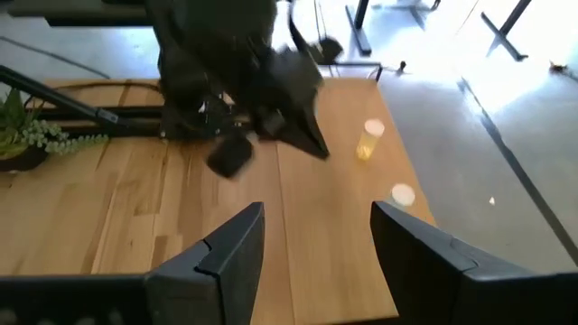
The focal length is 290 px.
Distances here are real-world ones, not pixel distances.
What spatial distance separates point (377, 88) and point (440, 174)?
1.351m

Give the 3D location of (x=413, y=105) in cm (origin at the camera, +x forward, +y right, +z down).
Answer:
(200.3, 81.0, -39.5)

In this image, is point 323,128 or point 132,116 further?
point 132,116

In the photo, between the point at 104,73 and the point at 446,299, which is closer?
the point at 446,299

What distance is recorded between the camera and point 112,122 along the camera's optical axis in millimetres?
560

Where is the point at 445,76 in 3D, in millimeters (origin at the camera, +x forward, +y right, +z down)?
(2237, 1158, -666)

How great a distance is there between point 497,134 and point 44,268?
2.282m

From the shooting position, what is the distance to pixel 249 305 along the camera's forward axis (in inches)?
3.22

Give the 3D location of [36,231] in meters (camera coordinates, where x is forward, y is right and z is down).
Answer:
(0.473, -0.423, 0.113)

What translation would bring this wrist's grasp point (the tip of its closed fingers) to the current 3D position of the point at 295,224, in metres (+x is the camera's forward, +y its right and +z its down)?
(0.253, -0.010, 0.058)

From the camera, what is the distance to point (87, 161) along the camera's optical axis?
0.558 metres

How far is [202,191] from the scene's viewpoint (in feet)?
1.775

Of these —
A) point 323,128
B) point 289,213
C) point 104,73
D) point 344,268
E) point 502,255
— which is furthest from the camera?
point 104,73

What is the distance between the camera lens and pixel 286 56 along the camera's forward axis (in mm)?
280

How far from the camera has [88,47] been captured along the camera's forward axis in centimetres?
207.8

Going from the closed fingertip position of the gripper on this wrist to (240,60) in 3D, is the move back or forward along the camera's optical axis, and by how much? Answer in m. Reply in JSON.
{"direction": "forward", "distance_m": 0.171}

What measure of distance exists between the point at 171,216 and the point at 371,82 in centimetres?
43.1

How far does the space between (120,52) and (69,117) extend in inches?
71.65

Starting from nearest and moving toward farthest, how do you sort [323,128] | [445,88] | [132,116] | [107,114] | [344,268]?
1. [344,268]
2. [323,128]
3. [107,114]
4. [132,116]
5. [445,88]

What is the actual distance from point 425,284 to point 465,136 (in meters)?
2.102

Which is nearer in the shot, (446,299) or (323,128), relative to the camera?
(446,299)

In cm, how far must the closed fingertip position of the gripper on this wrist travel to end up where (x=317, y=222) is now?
26.3

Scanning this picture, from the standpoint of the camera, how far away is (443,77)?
2.228 m

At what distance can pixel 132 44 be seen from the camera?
2.132m

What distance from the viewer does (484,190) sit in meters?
1.630

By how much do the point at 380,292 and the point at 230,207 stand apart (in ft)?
0.996

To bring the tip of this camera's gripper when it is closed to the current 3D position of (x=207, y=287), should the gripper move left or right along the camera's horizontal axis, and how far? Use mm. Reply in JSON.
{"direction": "left", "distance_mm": 26}
